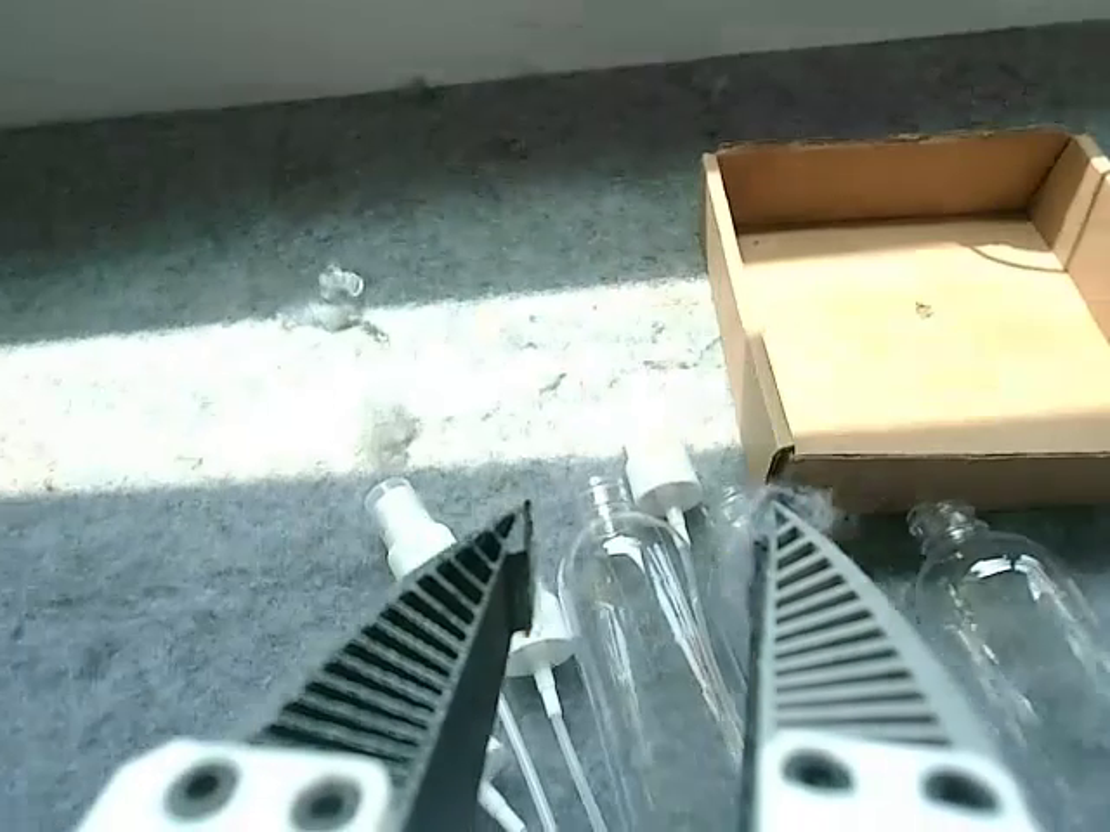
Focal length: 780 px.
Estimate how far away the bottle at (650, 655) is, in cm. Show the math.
True size: about 3.9 cm
Endpoints: (584, 673), (708, 641)
Apparent size = sqrt((708 - 584)^2 + (673 - 641)^2) = 128 px
Distance = focal length * true size / apparent size = 780 * 3.9 / 128 = 23.8 cm
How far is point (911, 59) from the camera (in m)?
0.426
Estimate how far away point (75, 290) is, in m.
0.352
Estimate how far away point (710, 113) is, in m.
0.406
